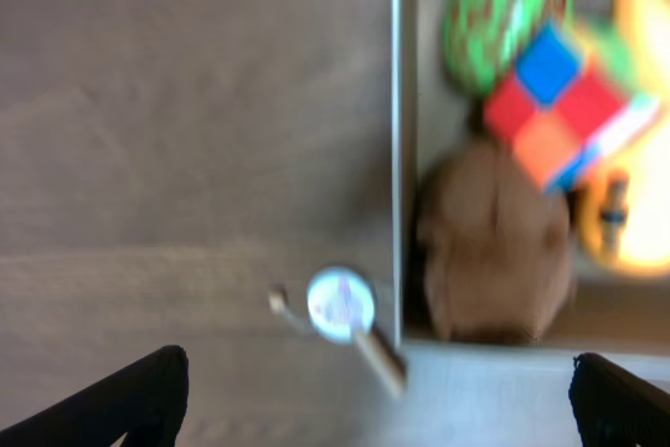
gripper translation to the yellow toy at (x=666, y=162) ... Right: 12.8 cm / up: 1.8 cm / forward: 10.4 cm.
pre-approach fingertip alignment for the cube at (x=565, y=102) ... Right: 7.5 cm / up: 4.5 cm.
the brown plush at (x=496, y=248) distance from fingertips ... 8.9 cm.
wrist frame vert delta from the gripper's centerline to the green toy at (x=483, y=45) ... Up: 6.5 cm.
